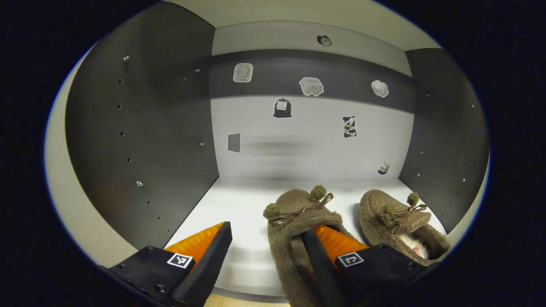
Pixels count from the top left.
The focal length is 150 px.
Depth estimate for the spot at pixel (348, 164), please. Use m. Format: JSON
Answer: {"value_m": 0.328}
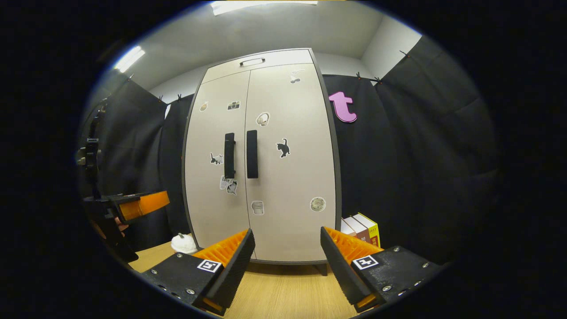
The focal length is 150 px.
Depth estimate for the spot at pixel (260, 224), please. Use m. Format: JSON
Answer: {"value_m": 0.376}
